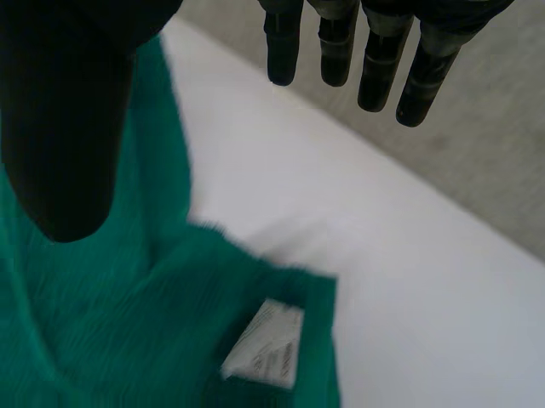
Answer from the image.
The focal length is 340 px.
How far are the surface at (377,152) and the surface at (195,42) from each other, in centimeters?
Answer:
about 45.5 cm
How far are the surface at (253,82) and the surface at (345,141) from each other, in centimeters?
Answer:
about 21.9 cm
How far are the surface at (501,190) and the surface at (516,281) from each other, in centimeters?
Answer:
about 16.3 cm
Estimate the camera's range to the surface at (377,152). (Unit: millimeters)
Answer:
about 645 mm
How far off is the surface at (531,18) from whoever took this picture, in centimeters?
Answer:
about 47.5 cm
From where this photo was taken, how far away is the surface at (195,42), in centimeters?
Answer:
about 72.8 cm
